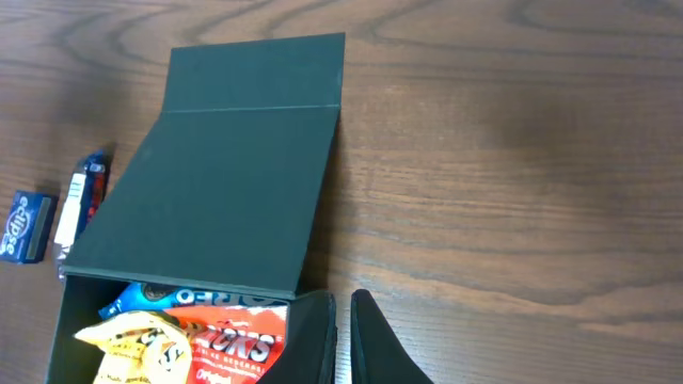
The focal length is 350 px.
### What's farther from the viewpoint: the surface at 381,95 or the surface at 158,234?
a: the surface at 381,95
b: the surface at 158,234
a

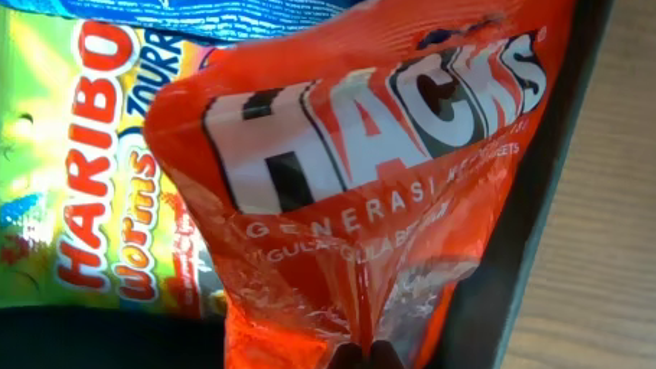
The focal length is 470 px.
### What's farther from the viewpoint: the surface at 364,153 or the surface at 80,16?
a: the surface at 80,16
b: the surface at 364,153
a

